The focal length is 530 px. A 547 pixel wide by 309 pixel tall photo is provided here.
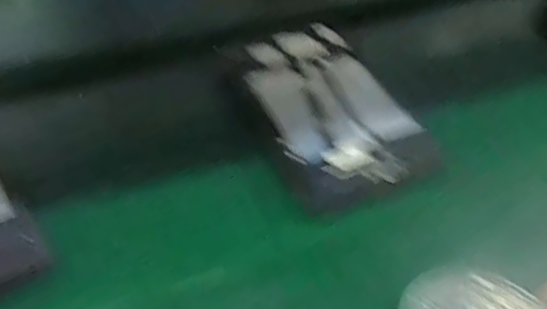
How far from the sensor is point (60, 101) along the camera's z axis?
690 millimetres

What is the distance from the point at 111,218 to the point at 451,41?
60.2cm

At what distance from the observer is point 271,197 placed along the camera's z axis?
490mm

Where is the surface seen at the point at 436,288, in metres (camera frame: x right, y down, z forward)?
(0.126, 0.104, 0.412)

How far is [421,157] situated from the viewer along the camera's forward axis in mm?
500

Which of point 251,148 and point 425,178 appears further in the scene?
point 251,148

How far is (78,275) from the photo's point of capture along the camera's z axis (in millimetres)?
418

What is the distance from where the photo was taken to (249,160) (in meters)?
0.539

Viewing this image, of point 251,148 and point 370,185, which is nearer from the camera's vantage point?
point 370,185

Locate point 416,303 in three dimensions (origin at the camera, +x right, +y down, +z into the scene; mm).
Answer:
(109, 113, 405)

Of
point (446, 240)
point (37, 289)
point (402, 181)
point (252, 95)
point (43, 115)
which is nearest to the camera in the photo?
point (37, 289)

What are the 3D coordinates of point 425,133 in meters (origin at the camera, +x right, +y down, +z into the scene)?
(0.147, -0.021, 0.515)

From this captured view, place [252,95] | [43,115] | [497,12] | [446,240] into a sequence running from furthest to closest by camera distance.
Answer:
[497,12] > [43,115] > [252,95] > [446,240]

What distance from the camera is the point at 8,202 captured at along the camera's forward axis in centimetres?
44.7

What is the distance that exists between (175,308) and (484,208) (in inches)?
10.83

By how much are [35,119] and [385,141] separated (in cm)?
44.9

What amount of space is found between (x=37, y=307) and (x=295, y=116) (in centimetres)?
27.8

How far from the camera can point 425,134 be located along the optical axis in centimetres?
51.5

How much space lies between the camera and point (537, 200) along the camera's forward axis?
0.472 meters

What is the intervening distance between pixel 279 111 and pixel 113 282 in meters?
0.220

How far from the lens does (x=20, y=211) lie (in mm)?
441

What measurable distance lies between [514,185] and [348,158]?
15.2cm

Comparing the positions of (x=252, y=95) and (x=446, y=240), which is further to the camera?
(x=252, y=95)
